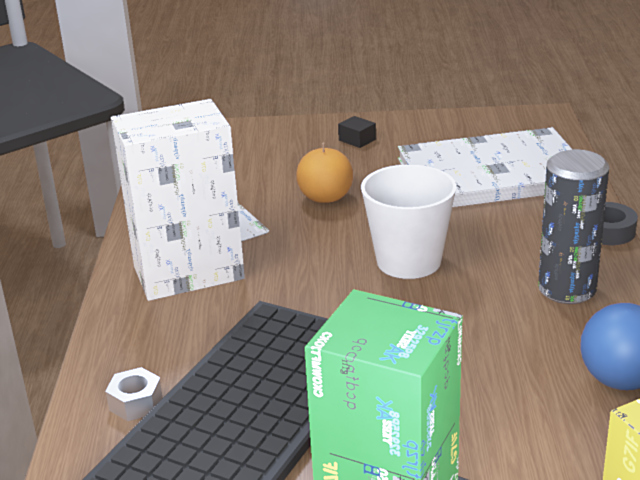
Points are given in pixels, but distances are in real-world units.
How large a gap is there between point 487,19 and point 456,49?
28.3 cm

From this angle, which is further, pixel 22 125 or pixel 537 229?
pixel 22 125

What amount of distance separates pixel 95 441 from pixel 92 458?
20 millimetres

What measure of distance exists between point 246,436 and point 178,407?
67 mm

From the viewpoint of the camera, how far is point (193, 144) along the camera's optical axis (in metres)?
0.961

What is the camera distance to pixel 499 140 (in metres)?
1.250

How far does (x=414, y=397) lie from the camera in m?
0.603

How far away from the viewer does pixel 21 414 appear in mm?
1585

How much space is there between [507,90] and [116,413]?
2.277m

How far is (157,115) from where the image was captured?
0.990 metres

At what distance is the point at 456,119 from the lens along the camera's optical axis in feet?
4.402

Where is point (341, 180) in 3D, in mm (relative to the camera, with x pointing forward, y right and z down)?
(1142, 23, -63)

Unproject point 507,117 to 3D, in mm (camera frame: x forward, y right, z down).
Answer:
(1340, 232, -151)

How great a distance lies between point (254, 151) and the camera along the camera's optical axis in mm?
1289

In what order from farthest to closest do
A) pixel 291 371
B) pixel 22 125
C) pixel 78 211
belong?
1. pixel 78 211
2. pixel 22 125
3. pixel 291 371

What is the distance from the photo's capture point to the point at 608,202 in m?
1.106

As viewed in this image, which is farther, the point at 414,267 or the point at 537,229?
the point at 537,229
